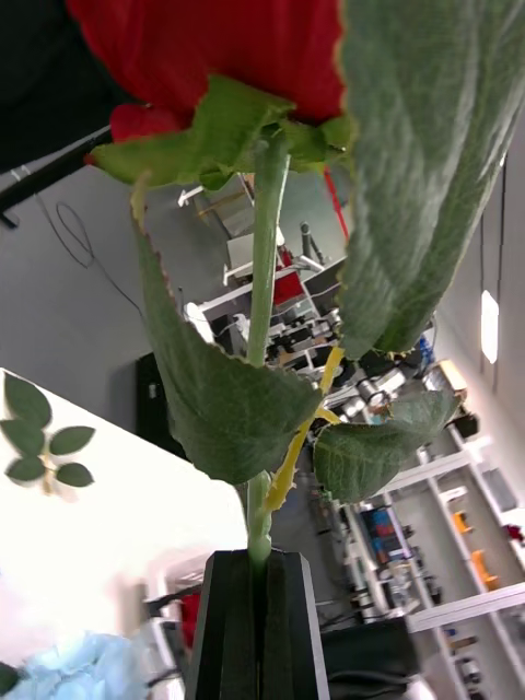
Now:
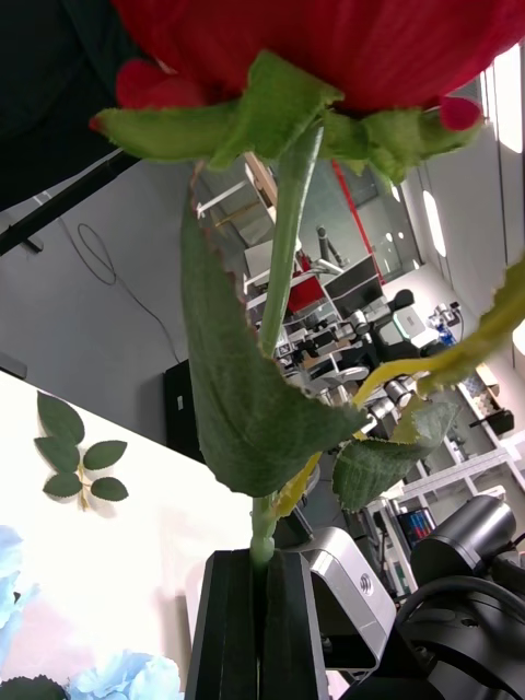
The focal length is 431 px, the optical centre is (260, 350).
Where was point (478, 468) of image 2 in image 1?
[442, 469]
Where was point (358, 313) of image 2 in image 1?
[335, 311]
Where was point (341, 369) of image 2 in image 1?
[316, 366]
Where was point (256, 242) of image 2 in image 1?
[239, 233]
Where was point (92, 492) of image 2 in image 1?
[56, 477]
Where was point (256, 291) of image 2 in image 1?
[236, 283]
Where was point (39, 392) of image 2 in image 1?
[7, 373]
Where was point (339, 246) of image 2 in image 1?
[321, 244]
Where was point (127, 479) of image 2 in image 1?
[93, 466]
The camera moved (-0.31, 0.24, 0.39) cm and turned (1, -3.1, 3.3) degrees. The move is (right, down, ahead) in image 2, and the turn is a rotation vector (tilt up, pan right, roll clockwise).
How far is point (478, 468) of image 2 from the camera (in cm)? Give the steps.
Match in image 1: (442, 469)
Lens distortion: small
Corrected for the turn = (442, 469) rotated by (-1, 3.1, -3.3) degrees = (478, 469)
Parallax in y = 469 - 468 = 1 px, too small to triangulate
Depth by eye ≈ 544.2 cm
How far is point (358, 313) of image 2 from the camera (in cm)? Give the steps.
Match in image 1: (335, 311)
Lens distortion: small
Corrected for the turn = (335, 311) rotated by (-1, 3.1, -3.3) degrees = (357, 313)
Parallax in x = 357 - 358 = -1 px, too small to triangulate
Depth by eye ≈ 246.1 cm
